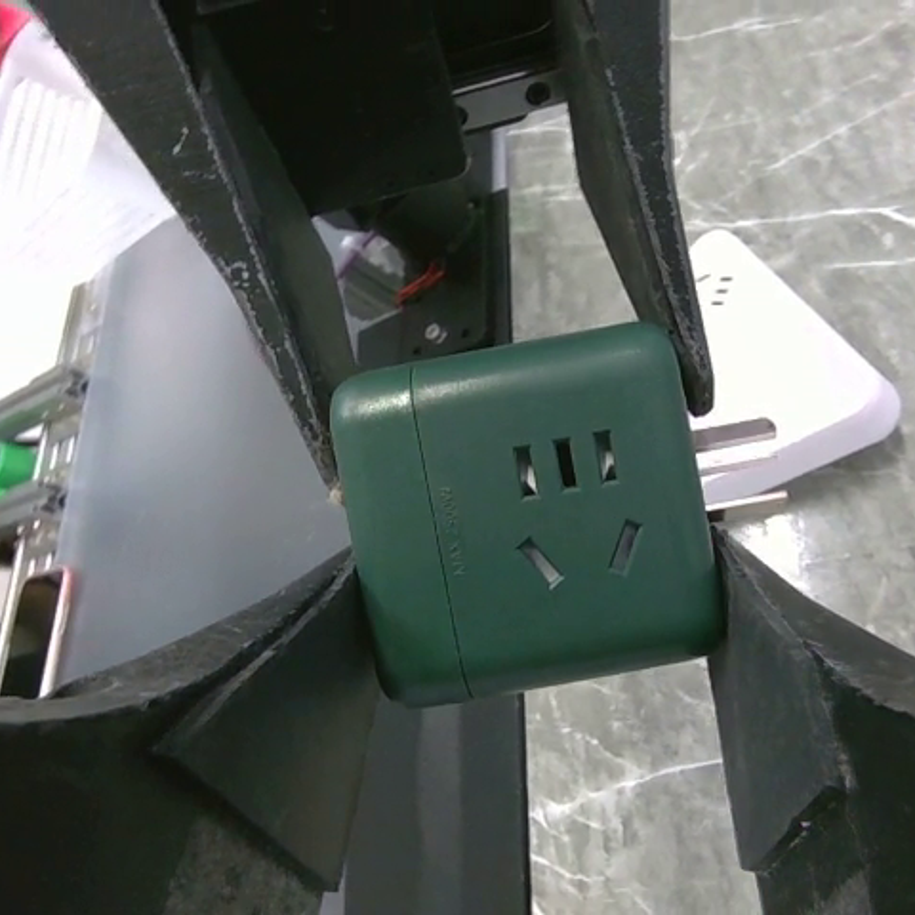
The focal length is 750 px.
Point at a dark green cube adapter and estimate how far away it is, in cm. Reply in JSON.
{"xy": [530, 538], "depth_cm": 11.7}
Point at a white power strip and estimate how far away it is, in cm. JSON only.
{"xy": [801, 401], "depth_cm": 30.8}
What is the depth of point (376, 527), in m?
0.117
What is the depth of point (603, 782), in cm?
35.0
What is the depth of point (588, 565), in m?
0.117
